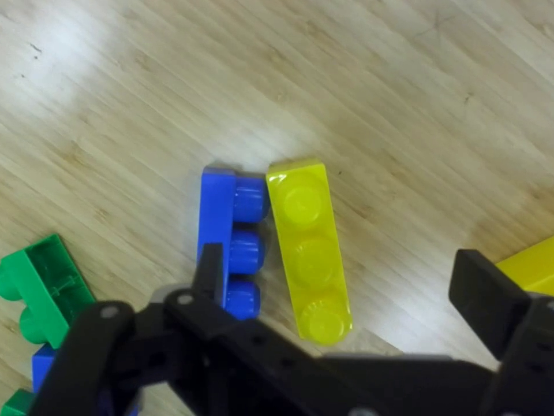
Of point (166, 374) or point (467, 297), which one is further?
point (467, 297)

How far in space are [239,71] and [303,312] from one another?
0.463 feet

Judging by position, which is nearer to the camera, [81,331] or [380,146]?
[81,331]

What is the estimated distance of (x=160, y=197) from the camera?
0.855 feet

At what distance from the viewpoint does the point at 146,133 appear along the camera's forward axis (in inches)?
10.02

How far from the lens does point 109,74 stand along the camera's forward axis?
0.819ft

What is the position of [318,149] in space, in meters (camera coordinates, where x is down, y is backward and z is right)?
(-0.035, -0.253, 0.024)

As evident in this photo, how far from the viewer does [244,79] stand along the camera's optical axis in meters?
0.247

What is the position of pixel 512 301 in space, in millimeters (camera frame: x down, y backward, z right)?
(28, -128, 70)

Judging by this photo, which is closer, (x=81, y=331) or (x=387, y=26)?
(x=81, y=331)

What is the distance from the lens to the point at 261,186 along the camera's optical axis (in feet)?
0.741

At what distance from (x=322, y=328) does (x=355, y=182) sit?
9.3 cm

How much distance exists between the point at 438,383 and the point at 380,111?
7.30 inches

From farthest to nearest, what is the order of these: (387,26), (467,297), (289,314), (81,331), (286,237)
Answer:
(289,314) > (387,26) > (286,237) > (467,297) > (81,331)

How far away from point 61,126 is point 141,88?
2.18 inches

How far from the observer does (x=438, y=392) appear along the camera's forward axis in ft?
0.285

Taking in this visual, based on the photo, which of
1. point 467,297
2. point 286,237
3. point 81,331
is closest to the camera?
point 81,331

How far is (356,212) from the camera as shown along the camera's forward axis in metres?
0.259

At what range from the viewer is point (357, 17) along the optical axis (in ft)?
0.787

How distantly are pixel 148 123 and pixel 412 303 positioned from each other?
0.198 meters

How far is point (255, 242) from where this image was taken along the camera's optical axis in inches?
8.90

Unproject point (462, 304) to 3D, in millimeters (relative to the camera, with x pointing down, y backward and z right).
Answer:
(35, -154, 67)
